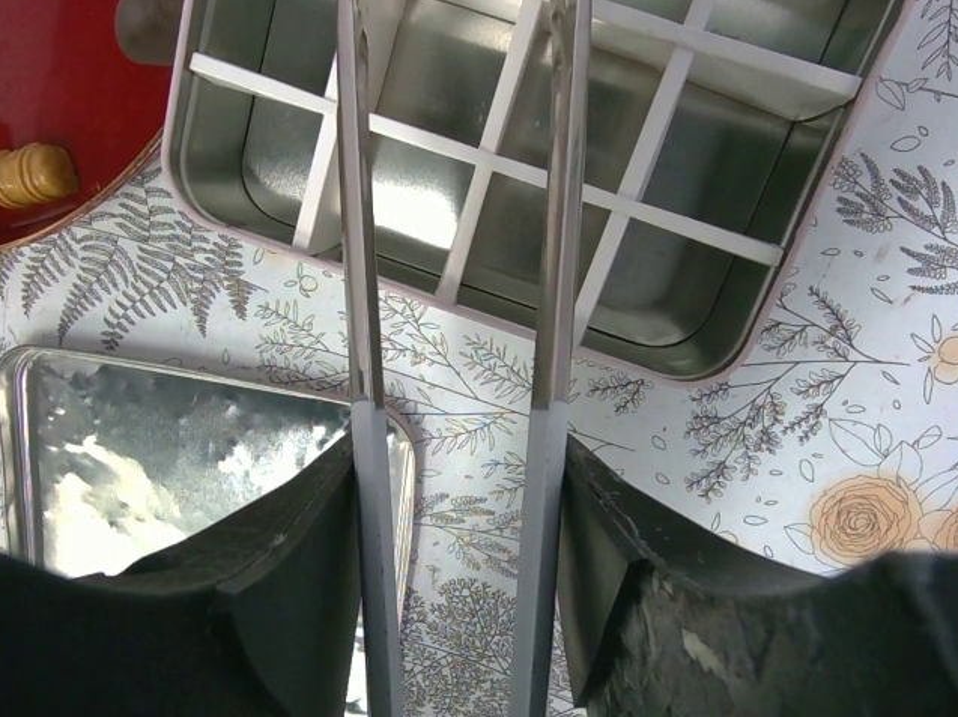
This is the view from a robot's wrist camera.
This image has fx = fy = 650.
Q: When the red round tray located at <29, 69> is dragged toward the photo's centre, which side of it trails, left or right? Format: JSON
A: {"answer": "left"}
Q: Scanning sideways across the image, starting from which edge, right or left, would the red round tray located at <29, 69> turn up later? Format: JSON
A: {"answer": "right"}
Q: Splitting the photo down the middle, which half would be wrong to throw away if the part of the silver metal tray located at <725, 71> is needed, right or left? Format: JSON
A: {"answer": "right"}
